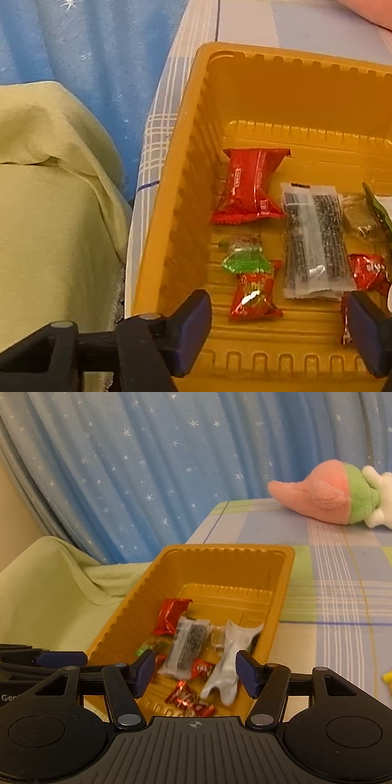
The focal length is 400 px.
Camera distance of the point at [307, 338]?
237 millimeters

Give me the direct distance from the point at [194, 125] to the point at [51, 204].
559 millimeters

For my depth test, please say which of the point at [211, 374] and the point at [87, 185] is the farther object.
the point at [87, 185]

What's the depth of the point at [51, 204] in this frame?
750 millimeters

Has the point at [168, 128] got more than 600 millimeters of space between it and the camera?
no

